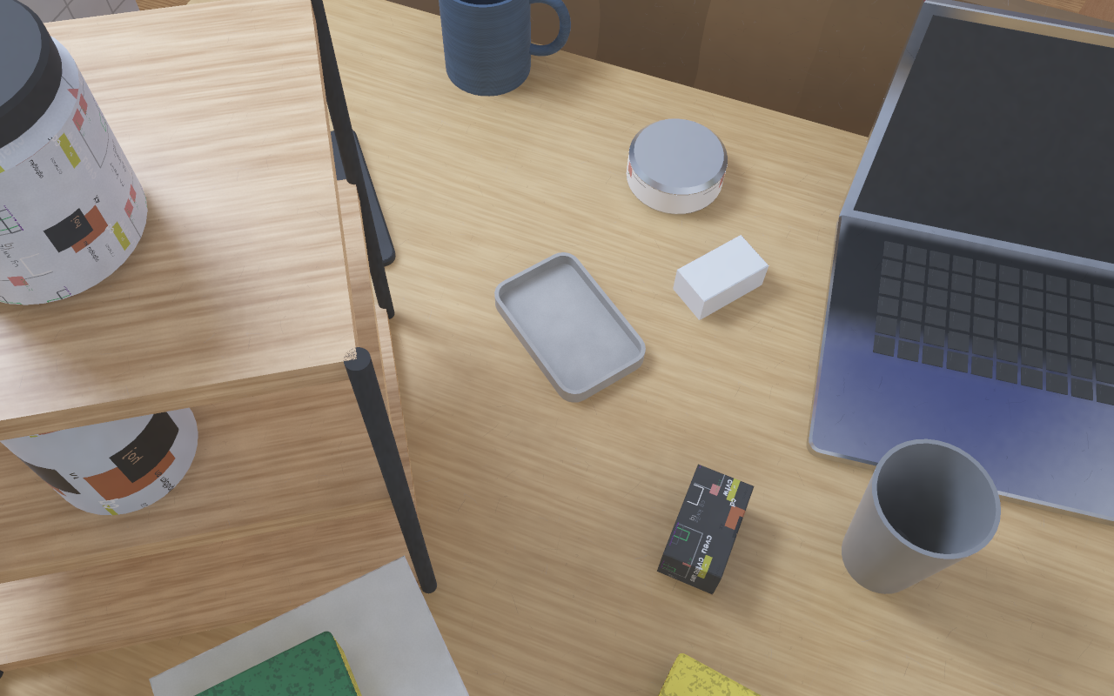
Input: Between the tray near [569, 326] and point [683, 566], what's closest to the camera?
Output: Looks like point [683, 566].
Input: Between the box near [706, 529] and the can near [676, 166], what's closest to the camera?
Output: Looks like the box.
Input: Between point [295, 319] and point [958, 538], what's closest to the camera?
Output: Looks like point [295, 319].
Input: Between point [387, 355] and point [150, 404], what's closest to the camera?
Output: Looks like point [150, 404].
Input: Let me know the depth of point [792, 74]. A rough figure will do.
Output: The camera is 96cm from point [792, 74].
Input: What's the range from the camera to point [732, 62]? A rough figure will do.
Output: 97cm, roughly.
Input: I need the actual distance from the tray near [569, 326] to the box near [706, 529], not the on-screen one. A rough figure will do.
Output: Roughly 21cm in a straight line.
